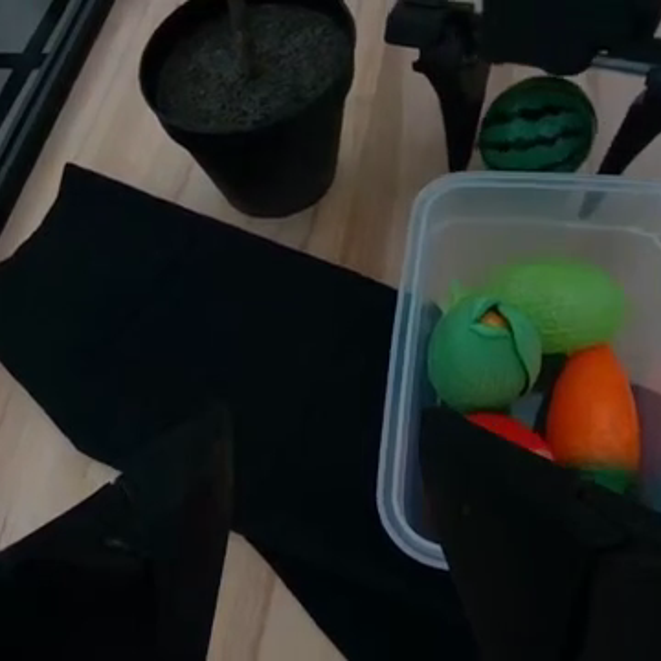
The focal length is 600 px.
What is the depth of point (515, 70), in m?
0.418
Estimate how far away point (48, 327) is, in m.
0.384
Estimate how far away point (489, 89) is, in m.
0.414
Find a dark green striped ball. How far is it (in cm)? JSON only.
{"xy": [538, 127], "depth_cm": 32.9}
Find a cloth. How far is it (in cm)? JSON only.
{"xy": [147, 313], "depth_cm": 37.7}
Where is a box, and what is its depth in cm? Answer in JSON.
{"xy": [494, 221], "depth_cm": 29.5}
